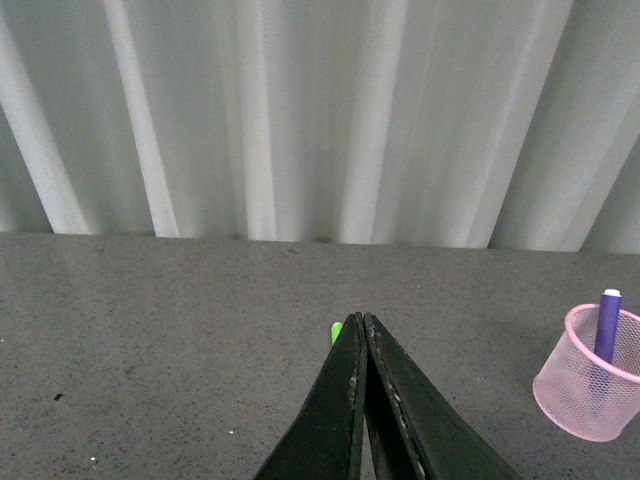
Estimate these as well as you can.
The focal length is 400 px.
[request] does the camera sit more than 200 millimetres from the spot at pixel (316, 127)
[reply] Yep
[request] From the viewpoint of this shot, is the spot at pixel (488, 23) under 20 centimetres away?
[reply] Nope
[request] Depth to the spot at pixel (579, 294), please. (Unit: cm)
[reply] I'd estimate 55.8 centimetres.
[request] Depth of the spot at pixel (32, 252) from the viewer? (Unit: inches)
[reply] It's about 22.6 inches away.
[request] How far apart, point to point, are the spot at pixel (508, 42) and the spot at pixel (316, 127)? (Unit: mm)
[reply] Close to 255 millimetres.
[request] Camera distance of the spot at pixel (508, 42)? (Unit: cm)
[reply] Maybe 47.1 centimetres.
